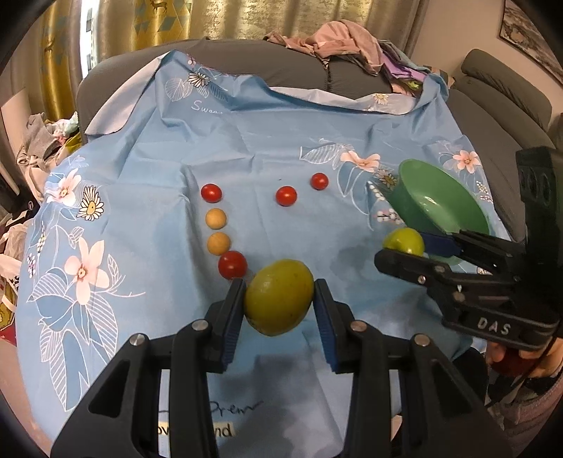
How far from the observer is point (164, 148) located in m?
0.34

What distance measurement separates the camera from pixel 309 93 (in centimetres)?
53.9

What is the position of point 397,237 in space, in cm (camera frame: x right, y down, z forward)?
(8.2, 0.5, 13.7)

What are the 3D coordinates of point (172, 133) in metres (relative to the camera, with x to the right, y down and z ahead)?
(-0.229, -0.203, 0.378)

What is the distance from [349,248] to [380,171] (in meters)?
0.24

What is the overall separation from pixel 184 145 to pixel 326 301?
0.38 m

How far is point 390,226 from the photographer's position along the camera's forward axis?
27.9 cm

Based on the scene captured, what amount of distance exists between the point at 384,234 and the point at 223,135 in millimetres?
309

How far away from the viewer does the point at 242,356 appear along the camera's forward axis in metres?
0.15

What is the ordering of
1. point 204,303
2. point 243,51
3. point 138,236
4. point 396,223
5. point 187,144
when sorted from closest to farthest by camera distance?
point 204,303 < point 138,236 < point 396,223 < point 187,144 < point 243,51

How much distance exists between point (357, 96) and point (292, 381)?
75.6 centimetres

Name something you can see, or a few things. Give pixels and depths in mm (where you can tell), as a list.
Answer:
- grey sofa (295, 67): 506 mm
- yellow-green fruit (279, 297): 98 mm
- blue floral cloth (147, 155)

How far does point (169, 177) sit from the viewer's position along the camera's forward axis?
0.26m

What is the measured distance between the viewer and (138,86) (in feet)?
1.16

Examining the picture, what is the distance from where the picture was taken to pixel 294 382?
146 millimetres

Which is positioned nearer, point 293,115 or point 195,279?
point 195,279

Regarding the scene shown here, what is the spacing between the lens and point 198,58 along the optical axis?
15.24 inches

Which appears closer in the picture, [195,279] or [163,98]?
[195,279]
